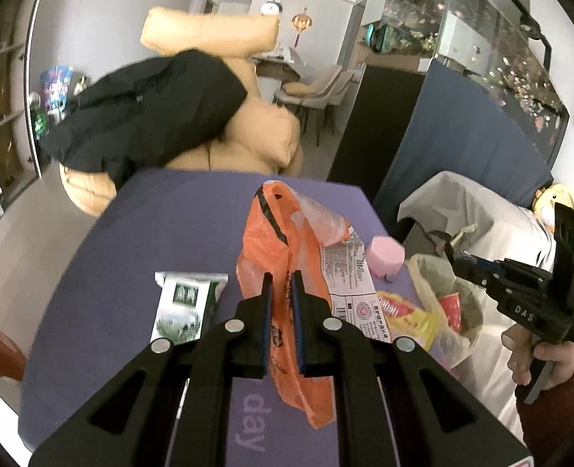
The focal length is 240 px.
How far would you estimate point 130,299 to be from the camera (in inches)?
9.10

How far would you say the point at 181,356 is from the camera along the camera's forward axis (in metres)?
0.066

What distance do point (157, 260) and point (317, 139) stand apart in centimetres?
244.1

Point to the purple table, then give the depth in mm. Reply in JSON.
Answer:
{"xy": [160, 224], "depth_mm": 337}

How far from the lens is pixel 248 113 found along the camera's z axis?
0.633m

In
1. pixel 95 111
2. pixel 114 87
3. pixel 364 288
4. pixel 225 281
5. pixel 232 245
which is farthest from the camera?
pixel 114 87

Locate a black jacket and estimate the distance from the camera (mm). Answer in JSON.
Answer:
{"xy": [145, 109], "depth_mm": 490}

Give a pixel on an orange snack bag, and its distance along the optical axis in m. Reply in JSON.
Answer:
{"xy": [283, 243], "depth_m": 0.116}

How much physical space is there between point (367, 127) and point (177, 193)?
65.1cm

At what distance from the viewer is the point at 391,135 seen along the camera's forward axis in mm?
558

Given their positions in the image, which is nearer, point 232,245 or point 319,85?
point 232,245

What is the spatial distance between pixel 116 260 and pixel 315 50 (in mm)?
4426

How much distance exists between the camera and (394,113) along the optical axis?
0.541 meters

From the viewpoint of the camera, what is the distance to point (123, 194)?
37.1cm

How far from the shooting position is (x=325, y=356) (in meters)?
0.068

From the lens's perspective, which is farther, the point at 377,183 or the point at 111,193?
the point at 377,183

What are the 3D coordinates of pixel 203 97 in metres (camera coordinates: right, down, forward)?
(-0.235, -0.383, 0.555)

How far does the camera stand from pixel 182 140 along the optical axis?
1.714ft

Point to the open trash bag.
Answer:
(463, 313)

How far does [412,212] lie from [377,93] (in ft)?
1.345

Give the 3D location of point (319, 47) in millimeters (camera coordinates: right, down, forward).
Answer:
(595, -3227, 3161)

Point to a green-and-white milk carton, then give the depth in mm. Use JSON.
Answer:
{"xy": [183, 305], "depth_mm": 216}
